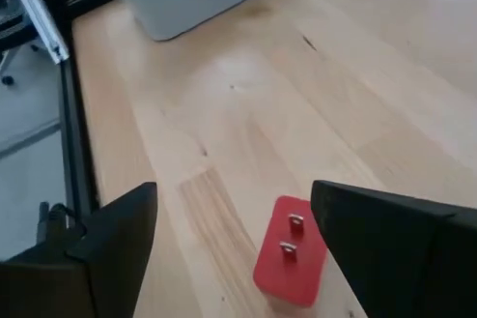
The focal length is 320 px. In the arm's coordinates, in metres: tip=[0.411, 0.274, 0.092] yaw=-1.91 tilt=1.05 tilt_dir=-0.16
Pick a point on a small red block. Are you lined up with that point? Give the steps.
Small red block: at (293, 251)
Where the gripper would land if lowered vertically: (262, 246)
Offset right in the image ≈ 0.014 m
Offset up in the image ≈ -0.007 m
Image right, in the arm's axes = (cos(yaw), sin(yaw)) = (cos(-1.91), sin(-1.91)) = (-0.333, -0.943)
Image up, in the arm's axes = (-sin(yaw), cos(yaw)) = (0.943, -0.333)
Move = offset right × image right + offset up × image up = 0.014 × (-0.333, -0.943) + (-0.007) × (0.943, -0.333) = (-0.011, -0.011) m
New position = tip + move = (0.411, 0.274) + (-0.011, -0.011) = (0.400, 0.263) m
Length of the move = √((-0.011)² + (-0.011)²) = 0.016 m
Lined up (within 0.02 m)? 0.016 < 0.02, so yes
